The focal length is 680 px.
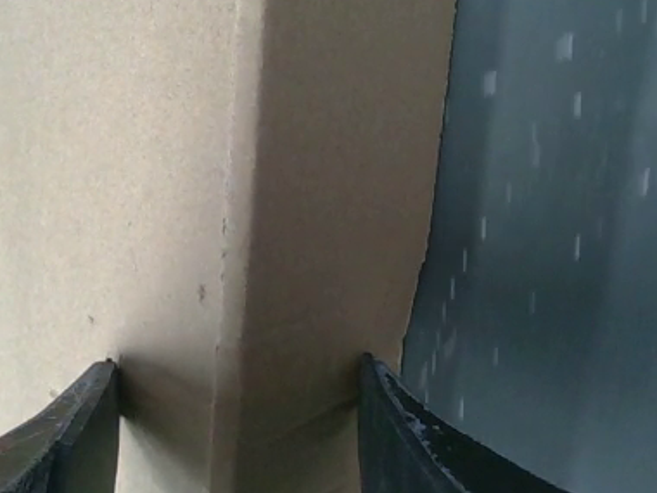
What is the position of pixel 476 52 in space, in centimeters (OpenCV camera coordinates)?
(3.1, -4.0, 14.8)

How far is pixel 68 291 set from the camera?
0.144 m

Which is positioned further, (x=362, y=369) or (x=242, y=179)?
(x=362, y=369)

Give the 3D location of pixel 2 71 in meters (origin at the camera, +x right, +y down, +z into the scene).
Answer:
(-0.075, -0.040, 0.151)

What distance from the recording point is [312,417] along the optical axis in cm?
13.2

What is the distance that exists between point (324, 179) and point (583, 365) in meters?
0.066

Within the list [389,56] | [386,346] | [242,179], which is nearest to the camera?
[242,179]

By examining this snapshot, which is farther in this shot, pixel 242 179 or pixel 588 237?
pixel 588 237

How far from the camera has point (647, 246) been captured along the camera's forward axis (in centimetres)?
13.2

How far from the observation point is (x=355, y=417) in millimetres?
146

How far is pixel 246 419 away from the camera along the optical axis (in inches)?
4.61

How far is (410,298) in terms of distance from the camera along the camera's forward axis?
0.157 meters

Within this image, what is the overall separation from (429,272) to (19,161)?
98 mm

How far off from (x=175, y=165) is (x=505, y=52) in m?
0.072

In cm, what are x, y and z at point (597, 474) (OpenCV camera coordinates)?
(5.5, 4.7, 14.1)

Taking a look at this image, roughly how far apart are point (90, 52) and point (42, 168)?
31mm

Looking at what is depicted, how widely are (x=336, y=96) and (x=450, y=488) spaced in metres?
0.069

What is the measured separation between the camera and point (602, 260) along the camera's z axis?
0.136 metres

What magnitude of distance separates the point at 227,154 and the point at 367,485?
0.242 ft

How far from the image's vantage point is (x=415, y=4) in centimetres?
13.7

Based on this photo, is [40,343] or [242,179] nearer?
[242,179]

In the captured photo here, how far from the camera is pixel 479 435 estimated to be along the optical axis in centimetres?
15.6

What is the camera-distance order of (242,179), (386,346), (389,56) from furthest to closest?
1. (386,346)
2. (389,56)
3. (242,179)
